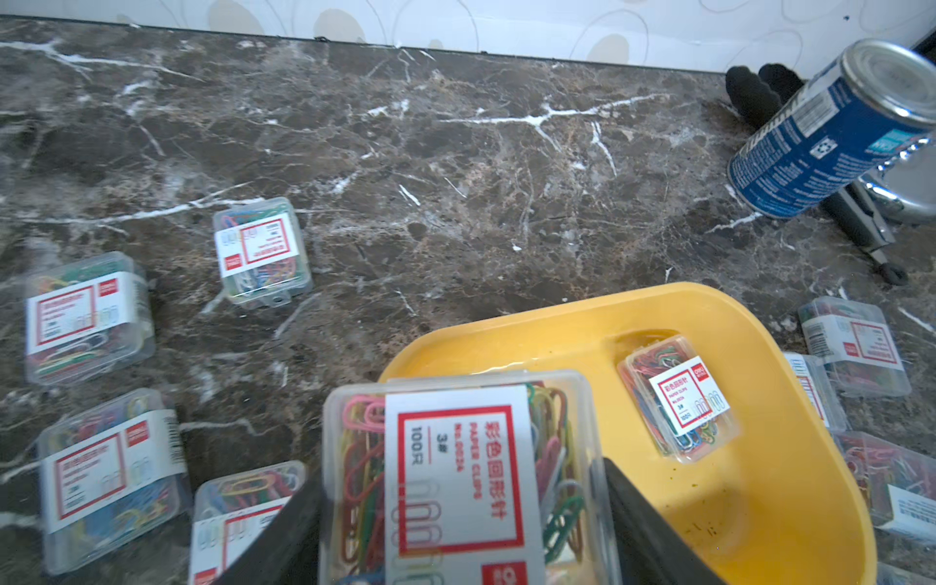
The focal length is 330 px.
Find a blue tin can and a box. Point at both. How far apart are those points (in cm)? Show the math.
Blue tin can: pixel (830, 143), depth ≈ 26.5 cm
Box: pixel (463, 466), depth ≈ 6.9 cm
Difference across the image ≈ 33.3 cm
Depth difference = 26.5 − 6.9 = 19.6 cm
Distance = √(difference across the image² + depth difference²) = √(33.3² + 19.6²) = 38.6 cm
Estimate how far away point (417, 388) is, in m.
0.074
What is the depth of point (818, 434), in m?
0.178
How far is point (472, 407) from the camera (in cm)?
7.3
